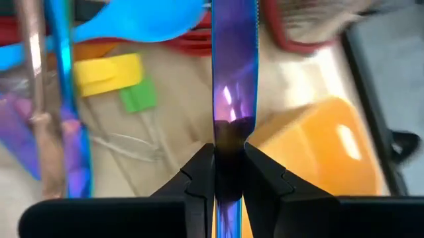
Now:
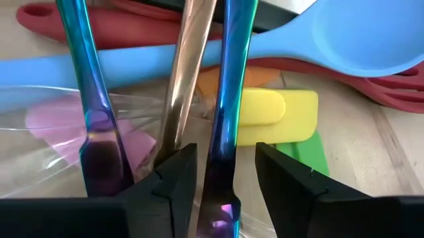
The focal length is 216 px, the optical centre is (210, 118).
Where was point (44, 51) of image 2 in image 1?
out of view
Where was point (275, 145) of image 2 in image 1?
[119, 90]
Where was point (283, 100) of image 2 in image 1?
[112, 63]
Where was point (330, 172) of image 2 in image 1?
[161, 102]
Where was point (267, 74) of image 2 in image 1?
[108, 45]
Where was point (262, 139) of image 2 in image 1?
[106, 88]
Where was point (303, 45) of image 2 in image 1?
[111, 29]
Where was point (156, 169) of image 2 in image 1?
on the gripper
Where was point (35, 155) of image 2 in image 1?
out of view
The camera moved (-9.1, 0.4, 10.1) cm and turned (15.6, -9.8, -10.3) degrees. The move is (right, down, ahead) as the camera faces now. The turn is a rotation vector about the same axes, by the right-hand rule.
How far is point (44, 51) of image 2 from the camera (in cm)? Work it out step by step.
In image 1: out of view, so can't triangulate
Depth: about 11.4 cm
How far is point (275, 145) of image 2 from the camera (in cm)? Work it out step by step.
In image 1: (119, 90)
Lens distortion: small
Corrected for the turn = (119, 90) rotated by (-15.6, 9.8, 10.3) degrees = (161, 137)
Parallax in x = 161 - 275 = -114 px
Pixels from centre = 161 - 210 = -49 px
Depth = (focal length * move right - pixels from centre * move ahead) / parallax = (216 * (-9.1) - (-49) * 10.1) / (-114) = (-1965.6 - (-494.9)) / (-114) = -1470.7 / (-114) = 12.9 cm
